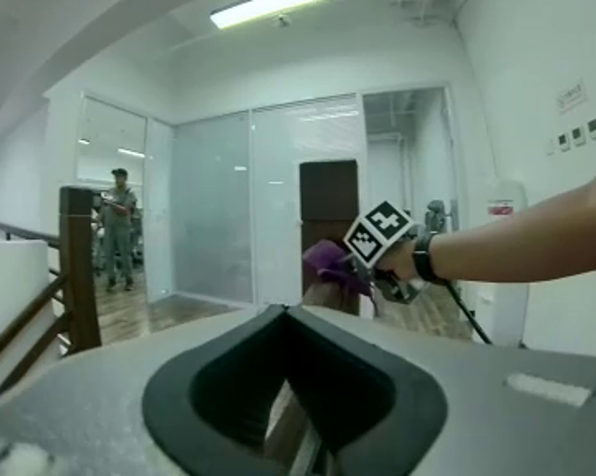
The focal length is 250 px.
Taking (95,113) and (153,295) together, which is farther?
(153,295)

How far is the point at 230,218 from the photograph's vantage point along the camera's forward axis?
9.447 ft

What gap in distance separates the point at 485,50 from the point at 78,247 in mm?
3263

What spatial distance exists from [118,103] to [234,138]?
4.676 ft

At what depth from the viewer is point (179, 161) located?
9.876 ft

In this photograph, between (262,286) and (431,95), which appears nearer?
(431,95)

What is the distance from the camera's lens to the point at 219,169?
2.84 metres

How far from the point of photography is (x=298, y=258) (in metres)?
2.69

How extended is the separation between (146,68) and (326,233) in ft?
10.83

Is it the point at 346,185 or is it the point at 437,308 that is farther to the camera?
the point at 437,308

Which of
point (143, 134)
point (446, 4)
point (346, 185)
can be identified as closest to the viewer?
point (346, 185)

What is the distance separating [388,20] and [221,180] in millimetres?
2671

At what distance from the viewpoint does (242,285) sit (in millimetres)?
2957

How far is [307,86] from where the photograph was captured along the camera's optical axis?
2364mm

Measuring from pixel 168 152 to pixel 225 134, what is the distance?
0.93 metres

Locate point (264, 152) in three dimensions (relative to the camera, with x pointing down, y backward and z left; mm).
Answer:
(-943, -2639, 375)

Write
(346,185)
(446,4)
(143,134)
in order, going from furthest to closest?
1. (143,134)
2. (446,4)
3. (346,185)

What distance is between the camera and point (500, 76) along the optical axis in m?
1.42

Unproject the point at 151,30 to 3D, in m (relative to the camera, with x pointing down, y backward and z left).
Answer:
(-2.530, -2.126, 1.840)

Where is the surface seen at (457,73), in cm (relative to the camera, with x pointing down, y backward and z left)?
(-152.2, -188.9, -161.3)

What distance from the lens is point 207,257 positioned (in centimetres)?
305.1

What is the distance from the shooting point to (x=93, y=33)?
816 millimetres

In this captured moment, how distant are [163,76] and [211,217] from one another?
2033mm
